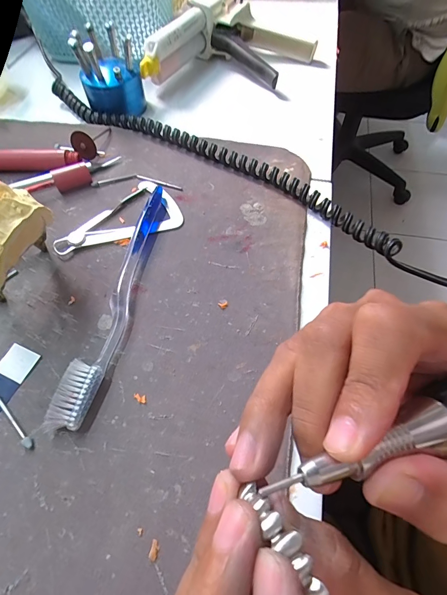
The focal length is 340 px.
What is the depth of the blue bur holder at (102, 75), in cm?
33.9
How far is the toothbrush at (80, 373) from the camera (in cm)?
23.0
